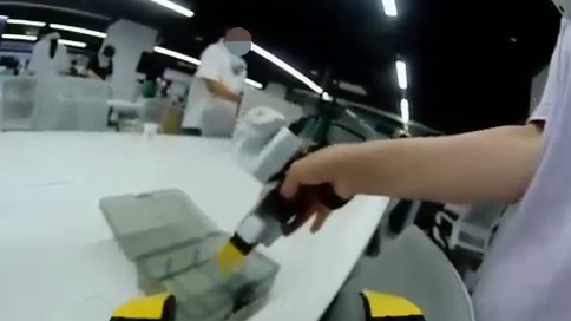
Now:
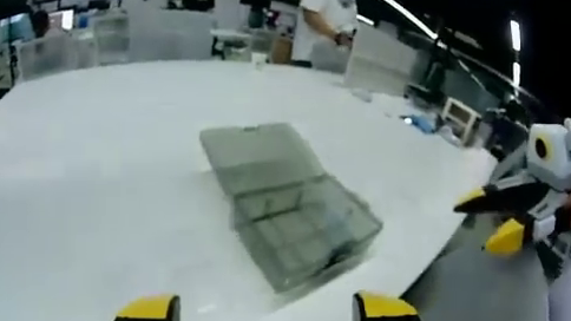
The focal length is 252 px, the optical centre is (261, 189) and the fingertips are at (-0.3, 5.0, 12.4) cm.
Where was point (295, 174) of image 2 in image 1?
[190, 232]
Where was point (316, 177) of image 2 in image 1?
[210, 233]
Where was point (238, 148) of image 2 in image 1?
[136, 213]
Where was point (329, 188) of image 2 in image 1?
[223, 242]
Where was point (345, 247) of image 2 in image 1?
[246, 289]
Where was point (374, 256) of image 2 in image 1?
[276, 297]
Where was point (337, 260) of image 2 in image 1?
[243, 303]
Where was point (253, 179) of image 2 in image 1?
[152, 241]
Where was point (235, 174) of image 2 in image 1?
[135, 238]
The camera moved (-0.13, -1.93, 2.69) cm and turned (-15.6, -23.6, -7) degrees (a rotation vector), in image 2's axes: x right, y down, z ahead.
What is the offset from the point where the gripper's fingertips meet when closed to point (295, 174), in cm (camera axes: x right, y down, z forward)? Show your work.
Same point in image 1: (190, 232)
Lens distortion: too large to triangulate
Estimated depth ≈ 36.5 cm
Right of the camera = (x − centre x) × depth / focal length = (295 − 261) × 36.5 / 252 = 4.9 cm
Down from the camera = (y − centre y) × depth / focal length = (174 − 189) × 36.5 / 252 = -2.2 cm
Offset = (right, down, depth) − fingertips = (4.9, -2.2, 36.5) − (-0.3, 5.0, 12.4) = (5.2, -7.2, 24.1) cm
Between the fingers? no
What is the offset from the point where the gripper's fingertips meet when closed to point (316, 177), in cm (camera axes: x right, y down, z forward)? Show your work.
Same point in image 1: (210, 233)
Lens distortion: too large to triangulate
Estimated depth ≈ 35.7 cm
Right of the camera = (x − centre x) × depth / focal length = (316 − 261) × 35.7 / 252 = 7.8 cm
Down from the camera = (y − centre y) × depth / focal length = (177 − 189) × 35.7 / 252 = -1.7 cm
Offset = (right, down, depth) − fingertips = (7.8, -1.7, 35.7) − (-0.3, 5.0, 12.4) = (8.1, -6.7, 23.3) cm
Between the fingers? no
